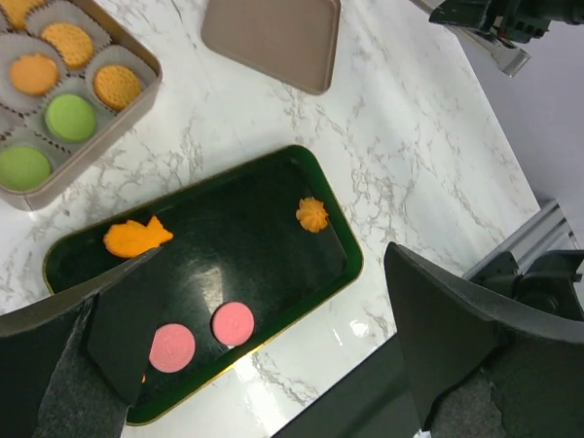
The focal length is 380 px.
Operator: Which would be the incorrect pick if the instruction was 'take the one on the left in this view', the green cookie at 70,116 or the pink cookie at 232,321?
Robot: the pink cookie
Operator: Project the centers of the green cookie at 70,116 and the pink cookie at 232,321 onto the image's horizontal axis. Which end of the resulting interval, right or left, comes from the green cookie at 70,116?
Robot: left
